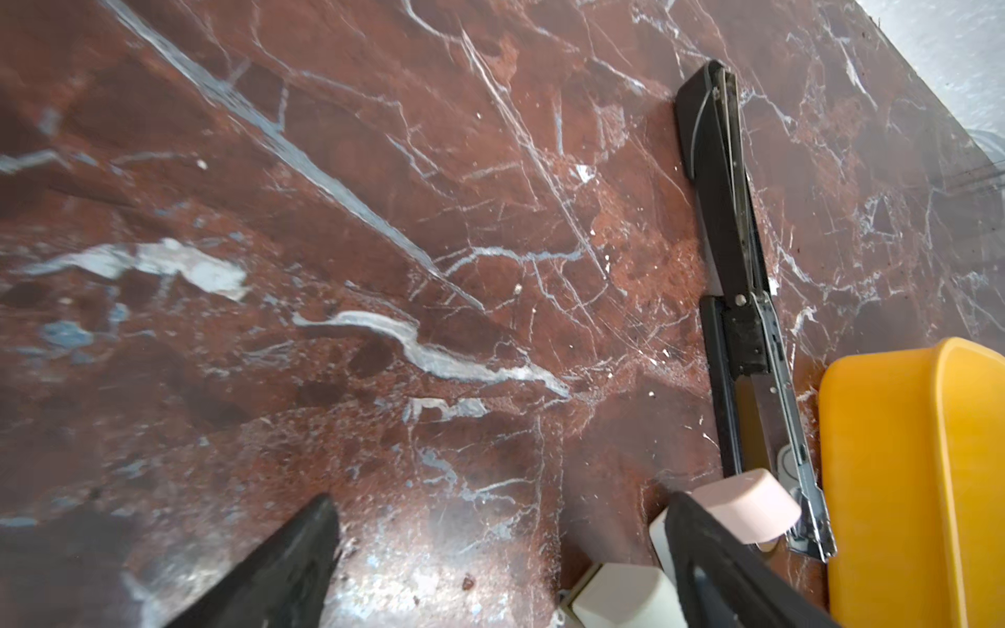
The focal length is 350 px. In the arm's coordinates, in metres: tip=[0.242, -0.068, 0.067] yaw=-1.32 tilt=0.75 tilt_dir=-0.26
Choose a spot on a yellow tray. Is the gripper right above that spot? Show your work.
Yellow tray: pixel (912, 408)
Spot straight below the gripper: (437, 466)
Error right in the image ≈ 0.276 m
Error up in the image ≈ 0.016 m
Image right, in the arm's axes = (cos(yaw), sin(yaw)) = (cos(-1.32), sin(-1.32)) = (0.248, -0.969)
Image up, in the arm's axes = (-sin(yaw), cos(yaw)) = (0.969, 0.248)
Move = error right · image right + error up · image up = 0.276 · (0.248, -0.969) + 0.016 · (0.969, 0.248) = (0.084, -0.263) m
New position = tip + move = (0.242, -0.068) + (0.084, -0.263) = (0.326, -0.331) m
Length of the move = √(0.084² + (-0.263)²) = 0.276 m
Lined up (within 0.02 m)? 0.276 ≥ 0.02, so no
